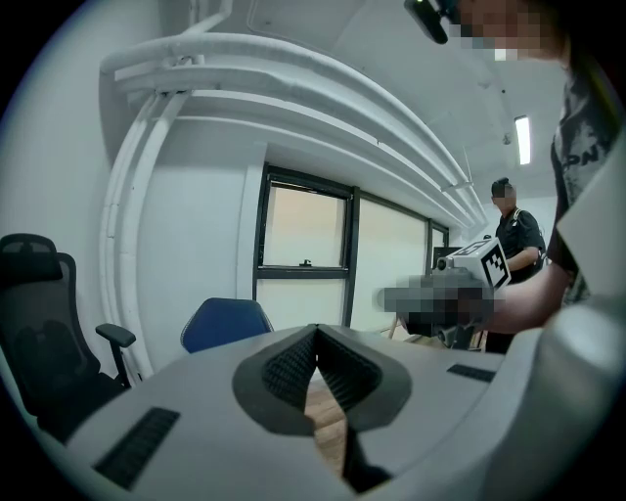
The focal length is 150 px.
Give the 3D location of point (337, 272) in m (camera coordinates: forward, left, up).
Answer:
(1.399, -0.235, -0.213)

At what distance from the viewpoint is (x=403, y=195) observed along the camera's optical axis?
1469 millimetres

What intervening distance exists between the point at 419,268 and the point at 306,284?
6.210 feet

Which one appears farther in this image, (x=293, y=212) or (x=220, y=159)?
(x=293, y=212)

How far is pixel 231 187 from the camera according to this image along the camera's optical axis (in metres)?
0.79

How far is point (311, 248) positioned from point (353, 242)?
1.368 ft

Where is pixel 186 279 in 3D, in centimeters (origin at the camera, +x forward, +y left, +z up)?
(69.5, 73.9, -16.8)

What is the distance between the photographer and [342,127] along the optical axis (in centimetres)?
92.0

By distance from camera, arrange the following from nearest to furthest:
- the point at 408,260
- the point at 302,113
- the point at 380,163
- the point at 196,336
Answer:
the point at 196,336 → the point at 302,113 → the point at 380,163 → the point at 408,260

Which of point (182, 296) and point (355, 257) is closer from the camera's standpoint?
point (182, 296)

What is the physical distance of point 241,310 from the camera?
2.130 feet

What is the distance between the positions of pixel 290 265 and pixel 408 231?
1748 millimetres

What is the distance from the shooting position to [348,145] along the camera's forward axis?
1.10m

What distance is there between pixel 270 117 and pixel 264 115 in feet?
0.15

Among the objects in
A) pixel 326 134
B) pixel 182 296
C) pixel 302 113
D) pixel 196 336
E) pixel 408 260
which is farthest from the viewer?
pixel 408 260

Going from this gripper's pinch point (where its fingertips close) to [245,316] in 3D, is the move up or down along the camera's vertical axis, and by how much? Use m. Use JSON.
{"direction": "down", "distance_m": 0.267}

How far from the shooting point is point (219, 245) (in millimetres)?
772

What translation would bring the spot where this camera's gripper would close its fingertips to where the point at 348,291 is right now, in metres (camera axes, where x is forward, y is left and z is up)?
(1.299, -0.339, -0.349)

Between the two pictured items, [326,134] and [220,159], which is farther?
[326,134]

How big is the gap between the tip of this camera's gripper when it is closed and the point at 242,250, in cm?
82.1

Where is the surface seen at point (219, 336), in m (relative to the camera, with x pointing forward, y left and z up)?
(0.573, 0.445, -0.407)

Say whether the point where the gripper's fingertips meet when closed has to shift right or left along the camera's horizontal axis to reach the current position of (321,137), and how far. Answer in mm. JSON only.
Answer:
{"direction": "right", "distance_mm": 54}

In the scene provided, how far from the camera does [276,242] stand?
48.70 inches

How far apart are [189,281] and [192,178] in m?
0.61

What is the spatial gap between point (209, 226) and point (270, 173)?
2.194ft

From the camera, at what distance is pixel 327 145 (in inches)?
40.65

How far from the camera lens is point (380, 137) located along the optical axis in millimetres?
913
